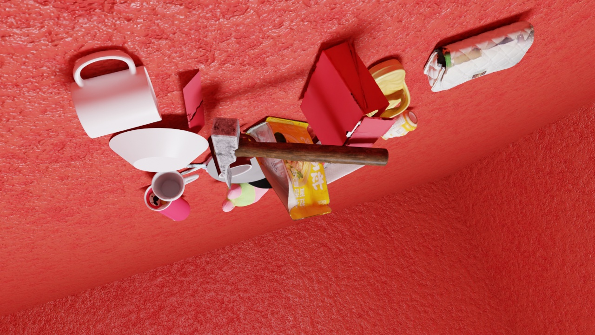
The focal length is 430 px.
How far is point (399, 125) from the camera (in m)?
1.18
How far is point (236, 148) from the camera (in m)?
0.75
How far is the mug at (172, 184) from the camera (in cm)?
100.6
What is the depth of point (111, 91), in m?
0.51
